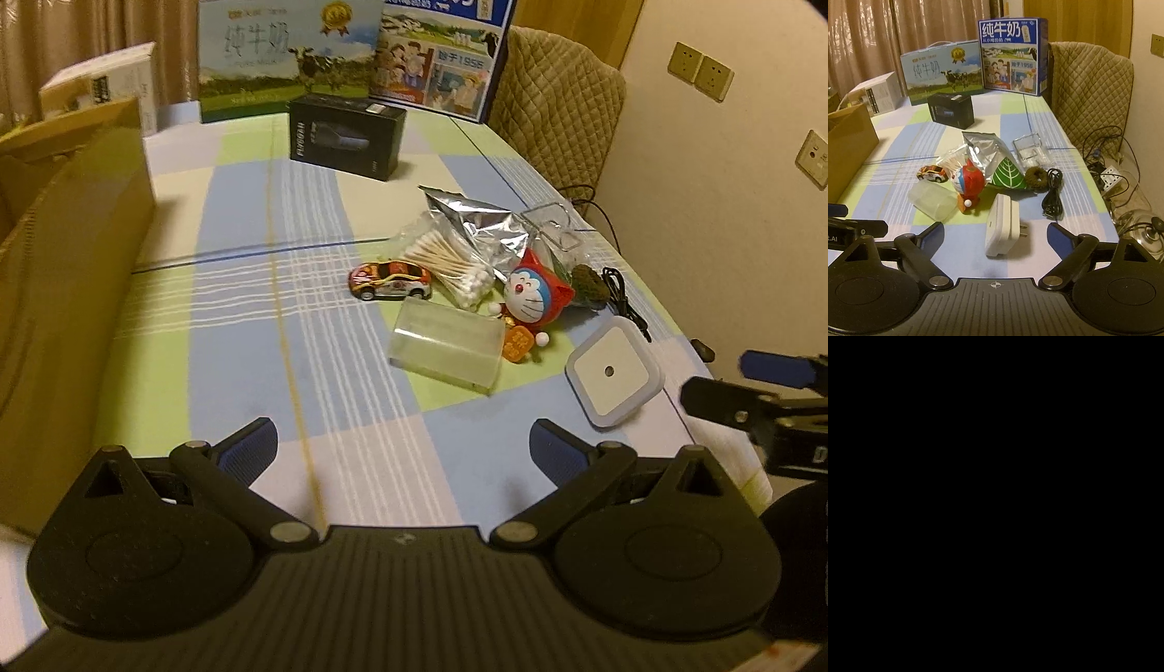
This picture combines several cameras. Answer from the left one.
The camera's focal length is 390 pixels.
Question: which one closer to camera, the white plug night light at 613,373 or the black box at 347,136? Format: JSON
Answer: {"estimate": "white plug night light"}

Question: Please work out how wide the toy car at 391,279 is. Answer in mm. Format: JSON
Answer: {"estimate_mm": 30}

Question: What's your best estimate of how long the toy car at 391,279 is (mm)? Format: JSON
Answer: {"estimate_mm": 64}

